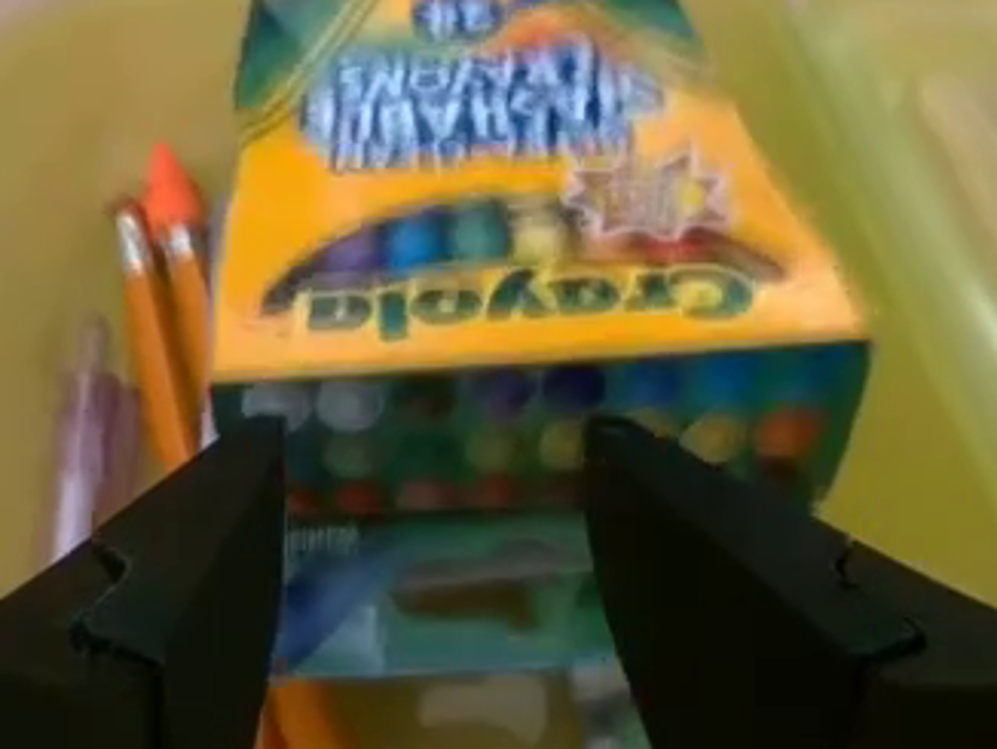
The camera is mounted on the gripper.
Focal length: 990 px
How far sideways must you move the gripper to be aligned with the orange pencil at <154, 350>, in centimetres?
4.3 to the left
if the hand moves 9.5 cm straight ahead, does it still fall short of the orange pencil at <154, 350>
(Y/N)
N
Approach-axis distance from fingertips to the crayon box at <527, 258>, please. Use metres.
0.015
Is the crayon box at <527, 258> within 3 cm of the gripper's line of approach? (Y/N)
Y
